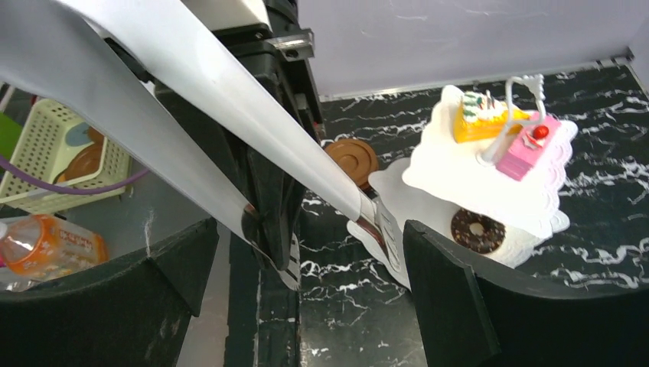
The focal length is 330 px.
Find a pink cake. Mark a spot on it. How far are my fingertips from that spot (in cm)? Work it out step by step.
Where the fingertips would meet: at (307, 226), depth ≈ 14.9 cm
Pink cake: at (526, 149), depth ≈ 32.2 cm
Forward = object depth − fingertip depth = 32.2 − 14.9 = 17.3 cm
Right of the fingertips ≈ 20.5 cm
Down from the fingertips ≈ -5.4 cm
Distance = √(forward² + right² + down²) = √(17.3² + 20.5² + (-5.4)²) = 27.4 cm
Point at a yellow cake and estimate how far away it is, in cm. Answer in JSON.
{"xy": [481, 118], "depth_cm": 34.3}
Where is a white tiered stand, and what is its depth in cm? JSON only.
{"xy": [445, 180], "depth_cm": 34.5}
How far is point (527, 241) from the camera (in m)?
0.42
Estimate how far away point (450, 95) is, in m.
0.39
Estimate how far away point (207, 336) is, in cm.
55.8
